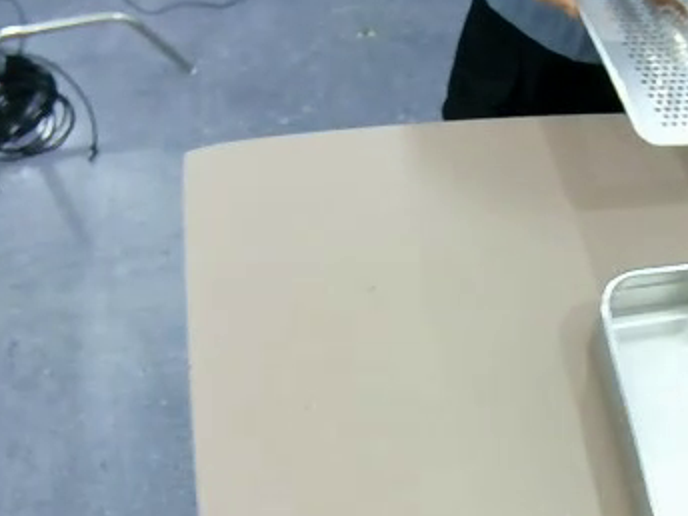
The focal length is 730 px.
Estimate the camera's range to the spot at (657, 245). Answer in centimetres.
52.6 centimetres
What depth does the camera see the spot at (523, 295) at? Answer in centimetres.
50.6 centimetres
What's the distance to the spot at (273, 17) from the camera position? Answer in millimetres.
1920 millimetres
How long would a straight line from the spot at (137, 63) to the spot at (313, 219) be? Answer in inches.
59.1 inches
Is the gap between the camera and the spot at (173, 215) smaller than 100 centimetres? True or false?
false
